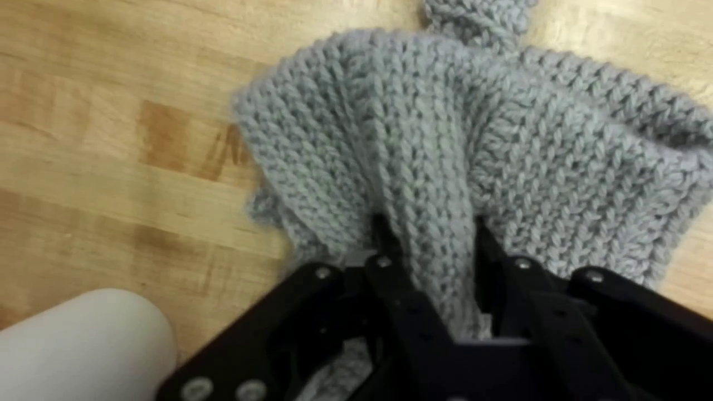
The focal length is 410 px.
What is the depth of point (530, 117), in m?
0.150
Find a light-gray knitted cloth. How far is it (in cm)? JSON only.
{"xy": [436, 127], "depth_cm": 14.6}
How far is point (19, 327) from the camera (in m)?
0.136
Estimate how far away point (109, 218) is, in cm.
17.9
